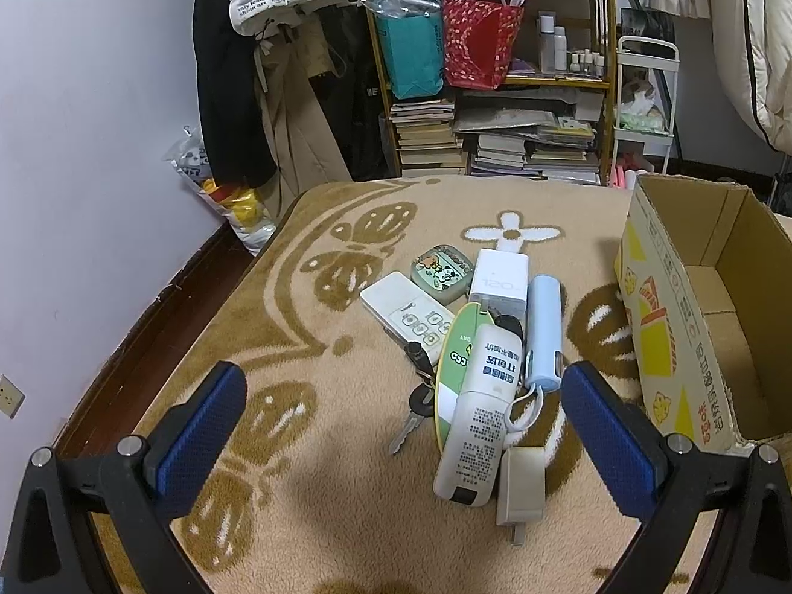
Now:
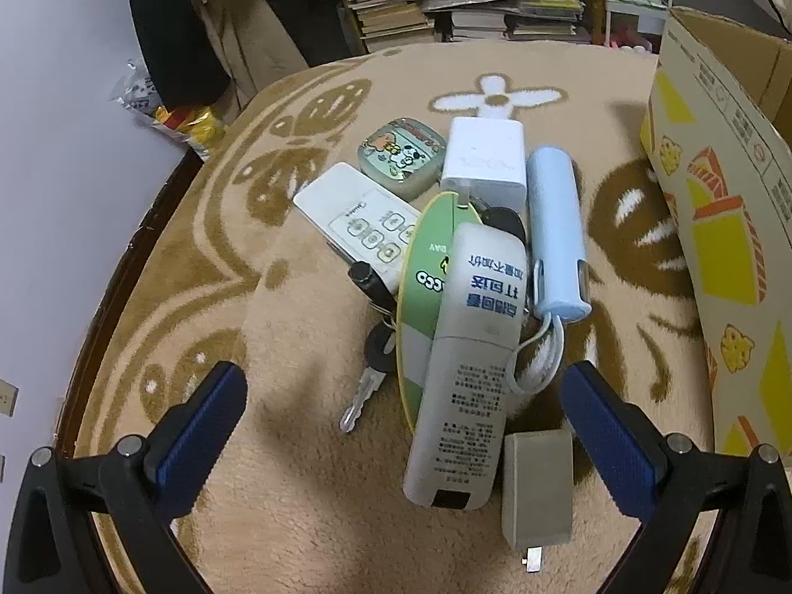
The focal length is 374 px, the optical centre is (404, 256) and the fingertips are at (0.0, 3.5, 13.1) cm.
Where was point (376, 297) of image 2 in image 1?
[422, 365]
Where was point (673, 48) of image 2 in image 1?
[637, 206]
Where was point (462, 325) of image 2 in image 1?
[479, 385]
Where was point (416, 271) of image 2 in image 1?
[451, 352]
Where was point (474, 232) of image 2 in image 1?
[490, 330]
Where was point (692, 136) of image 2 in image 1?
[642, 269]
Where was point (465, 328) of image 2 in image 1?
[480, 387]
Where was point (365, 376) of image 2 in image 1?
[408, 418]
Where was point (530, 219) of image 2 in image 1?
[527, 324]
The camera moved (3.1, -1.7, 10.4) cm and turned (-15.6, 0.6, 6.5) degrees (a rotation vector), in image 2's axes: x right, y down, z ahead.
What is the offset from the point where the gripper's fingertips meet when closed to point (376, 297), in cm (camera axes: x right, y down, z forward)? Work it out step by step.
Same point in image 1: (422, 365)
Lens distortion: small
With the camera's turn undone = (422, 365) rotated by (15.6, -0.6, -6.5) degrees = (424, 258)
Parallax in x = 424 − 376 = 48 px
Pixels from centre = 424 − 404 = 20 px
Depth = (focal length × move right − pixels from centre × move ahead) / parallax = (374 × 3.1 − 20 × 10.4) / 48 = (1159.4 − 208) / 48 = 951.4 / 48 = 19.8 cm
Right of the camera = (x − centre x) × depth / focal length = (376 − 404) × 19.8 / 374 = -1.5 cm
Down from the camera = (y − centre y) × depth / focal length = (297 − 256) × 19.8 / 374 = 2.2 cm
Offset = (right, down, depth) − fingertips = (-1.5, 2.2, 19.8) − (0.0, 3.5, 13.1) = (-1.5, -1.3, 6.7) cm
Is that point where the fingertips would close? no
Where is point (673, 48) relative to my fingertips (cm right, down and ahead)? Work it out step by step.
Same point in image 1: (637, 206)
Lens distortion: too large to triangulate
Depth by eye ≈ 14.7 cm
Right of the camera ≈ 15.4 cm
Down from the camera ≈ -12.0 cm
Offset = (right, down, depth) − fingertips = (15.4, -12.0, 14.7) − (0.0, 3.5, 13.1) = (15.4, -15.5, 1.6) cm
Is that point where the fingertips would close? no
